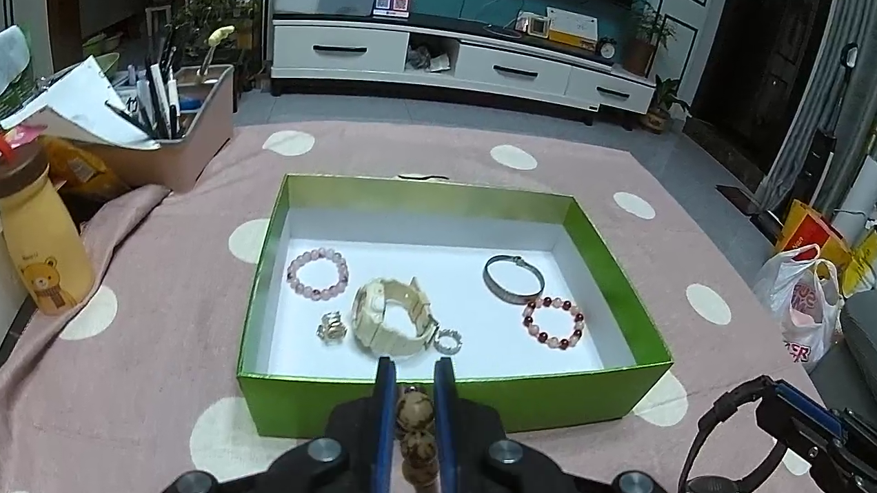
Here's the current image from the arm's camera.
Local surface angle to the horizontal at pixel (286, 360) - 1 degree
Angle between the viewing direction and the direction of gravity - 51 degrees
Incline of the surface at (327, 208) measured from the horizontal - 88 degrees
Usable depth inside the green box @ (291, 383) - 7.2 centimeters
